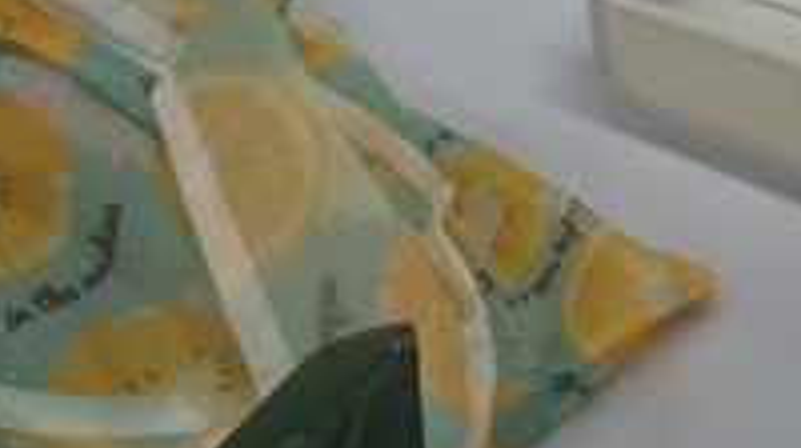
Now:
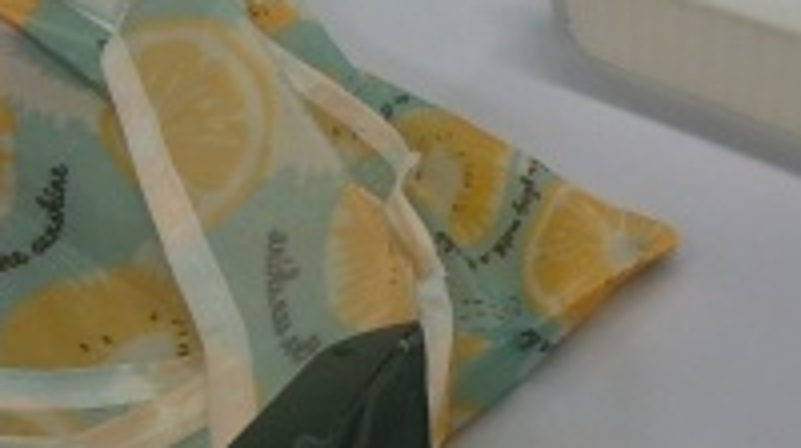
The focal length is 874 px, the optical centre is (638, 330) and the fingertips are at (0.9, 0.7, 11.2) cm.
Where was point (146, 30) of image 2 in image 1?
[201, 73]
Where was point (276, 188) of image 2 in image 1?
[330, 235]
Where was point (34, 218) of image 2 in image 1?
[86, 254]
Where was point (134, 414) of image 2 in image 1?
out of view
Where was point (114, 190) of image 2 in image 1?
[165, 226]
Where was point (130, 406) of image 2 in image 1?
[182, 438]
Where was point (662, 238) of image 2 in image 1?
[701, 281]
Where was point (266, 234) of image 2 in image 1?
[319, 279]
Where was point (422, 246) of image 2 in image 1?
[463, 284]
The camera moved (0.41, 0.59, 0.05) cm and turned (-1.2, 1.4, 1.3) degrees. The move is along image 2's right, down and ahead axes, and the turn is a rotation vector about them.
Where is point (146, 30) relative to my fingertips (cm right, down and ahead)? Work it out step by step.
Same point in image 1: (201, 73)
Lens distortion: small
Without the rotation = (201, 73) rotated by (1.2, -1.4, -1.3) degrees = (165, 60)
Parallax in y = 60 - 30 = 30 px
Pixels from centre = 60 - 330 = -270 px
Depth = (focal length × move down - pixels from centre × move ahead) / parallax = (874 × 0.59 - (-270) × 0.05) / 30 = (515.66 - (-13.5)) / 30 = 529.16 / 30 = 17.6 cm
Right of the camera ≈ -10.0 cm
Down from the camera ≈ -6.2 cm
Offset = (right, down, depth) - fingertips = (-10.0, -6.2, 17.6) - (0.9, 0.7, 11.2) = (-10.9, -6.9, 6.4) cm
Between the fingers? no
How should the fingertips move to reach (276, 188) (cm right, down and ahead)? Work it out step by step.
Same point in image 1: (330, 235)
Lens distortion: small
Without the rotation = (330, 235) rotated by (1.2, -1.4, -1.3) degrees = (303, 223)
Parallax in y = 223 - 188 = 35 px
Pixels from centre = 223 - 330 = -107 px
Depth = (focal length × move down - pixels from centre × move ahead) / parallax = (874 × 0.59 - (-107) × 0.05) / 35 = (515.66 - (-5.35)) / 35 = 521.01 / 35 = 14.9 cm
Right of the camera = (x - centre x) × depth / focal length = (276 - 638) × 14.9 / 874 = -6.2 cm
Down from the camera = (y - centre y) × depth / focal length = (188 - 330) × 14.9 / 874 = -2.4 cm
Offset = (right, down, depth) - fingertips = (-6.2, -2.4, 14.9) - (0.9, 0.7, 11.2) = (-7.1, -3.1, 3.7) cm
Between the fingers? no
